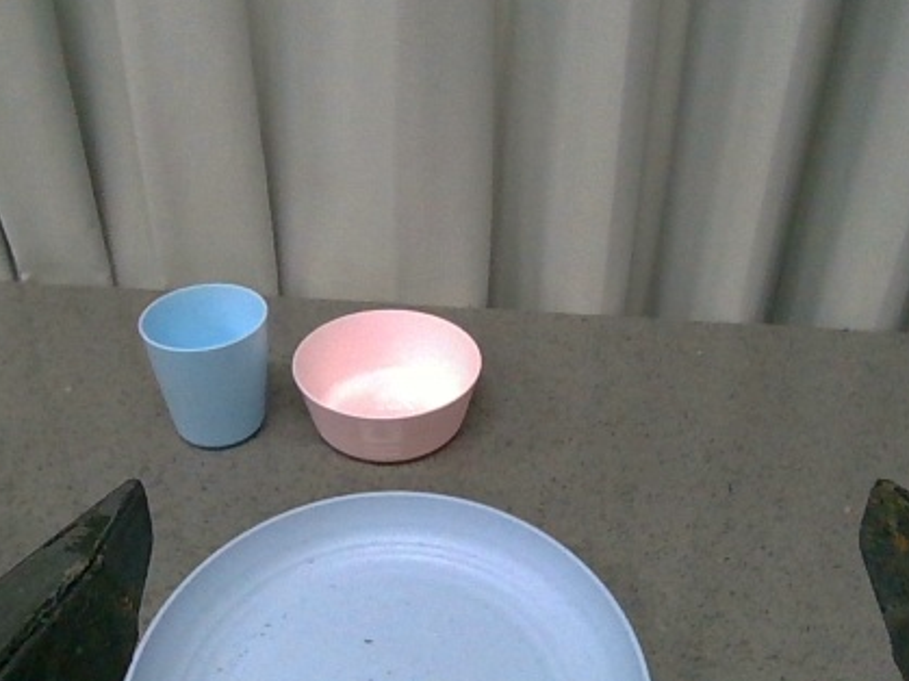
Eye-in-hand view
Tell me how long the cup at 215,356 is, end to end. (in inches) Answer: 4.2 inches
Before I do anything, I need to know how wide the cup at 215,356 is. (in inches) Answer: 2.6 inches
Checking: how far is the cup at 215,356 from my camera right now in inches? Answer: 19.9 inches
